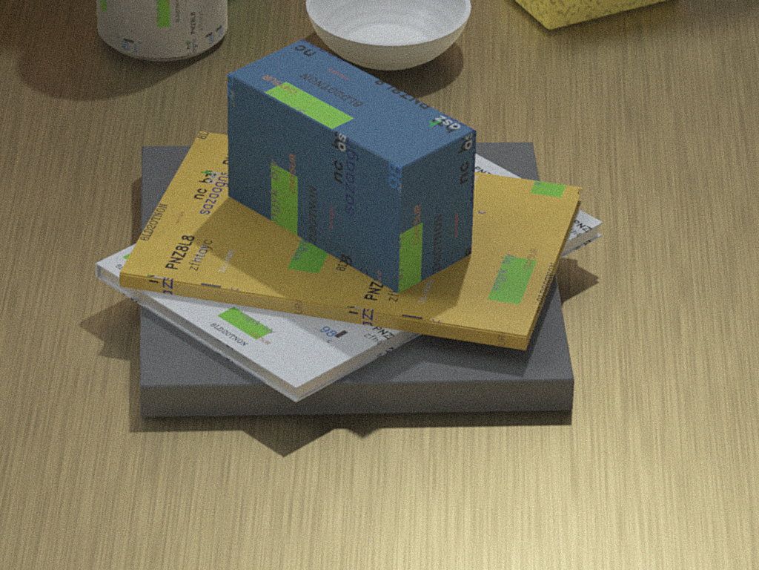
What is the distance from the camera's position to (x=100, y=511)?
1836mm

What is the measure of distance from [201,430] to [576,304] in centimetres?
25.0

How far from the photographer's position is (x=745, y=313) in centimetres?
200.5

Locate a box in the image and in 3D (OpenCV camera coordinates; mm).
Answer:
(351, 165), at (-16, -67, 1926)

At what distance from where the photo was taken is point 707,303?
2.013 metres

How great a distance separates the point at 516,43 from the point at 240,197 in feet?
1.056

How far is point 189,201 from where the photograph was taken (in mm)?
2018

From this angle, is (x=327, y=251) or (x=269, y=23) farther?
(x=269, y=23)

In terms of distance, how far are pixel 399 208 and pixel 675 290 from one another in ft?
0.671

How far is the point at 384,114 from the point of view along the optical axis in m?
1.941

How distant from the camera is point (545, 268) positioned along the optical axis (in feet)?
6.451

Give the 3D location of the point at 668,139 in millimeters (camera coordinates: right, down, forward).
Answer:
(182, -92, 2167)

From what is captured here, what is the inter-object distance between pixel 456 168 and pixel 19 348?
27.0 cm

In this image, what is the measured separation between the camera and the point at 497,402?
6.281 feet

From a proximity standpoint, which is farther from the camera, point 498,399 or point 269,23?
point 269,23

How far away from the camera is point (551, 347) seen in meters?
1.934

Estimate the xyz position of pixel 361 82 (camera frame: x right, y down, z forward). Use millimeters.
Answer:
(-10, -116, 1970)
